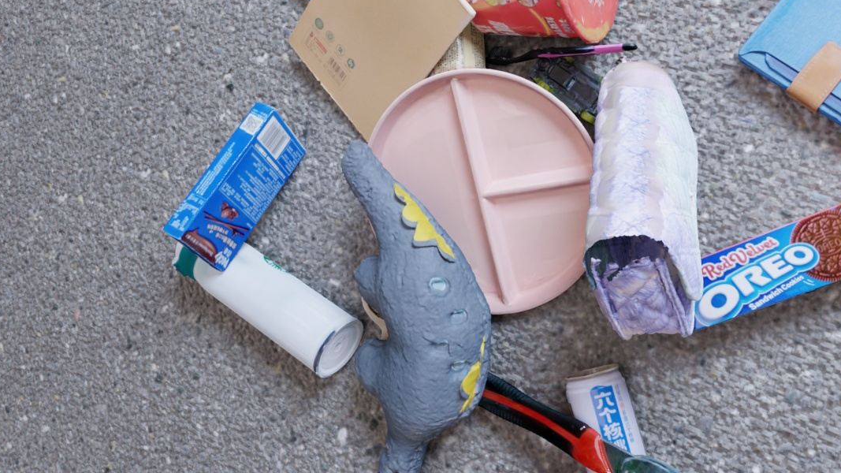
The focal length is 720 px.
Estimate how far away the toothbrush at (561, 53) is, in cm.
63.8
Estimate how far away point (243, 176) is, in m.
0.72
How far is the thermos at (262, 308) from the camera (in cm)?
76.0
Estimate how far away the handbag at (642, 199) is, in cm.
55.0
